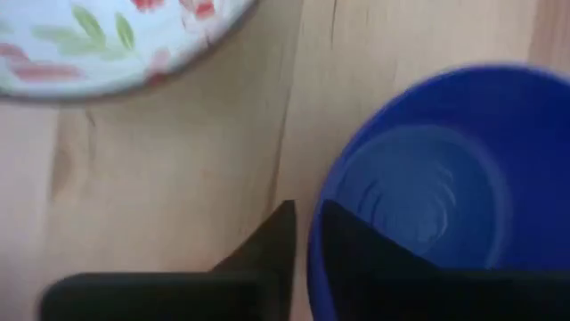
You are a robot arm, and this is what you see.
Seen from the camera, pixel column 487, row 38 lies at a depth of 13.5 cm.
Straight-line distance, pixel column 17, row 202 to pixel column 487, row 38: 21.8 cm.
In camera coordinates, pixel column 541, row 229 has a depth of 11.6 cm.
